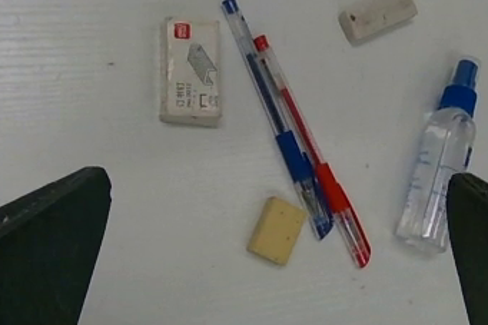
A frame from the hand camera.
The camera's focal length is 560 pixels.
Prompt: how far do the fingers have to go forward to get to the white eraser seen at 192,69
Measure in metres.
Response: Around 0.127 m to go.

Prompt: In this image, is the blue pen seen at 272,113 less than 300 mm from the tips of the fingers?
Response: Yep.

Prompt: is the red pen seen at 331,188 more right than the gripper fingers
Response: Yep.

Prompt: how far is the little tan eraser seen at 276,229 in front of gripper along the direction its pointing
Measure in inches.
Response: About 2.6 in along the axis.

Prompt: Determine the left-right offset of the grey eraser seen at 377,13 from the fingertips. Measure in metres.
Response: I'd say 0.057 m to the right.

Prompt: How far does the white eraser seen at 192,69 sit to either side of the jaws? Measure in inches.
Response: Something like 2.0 in to the left.

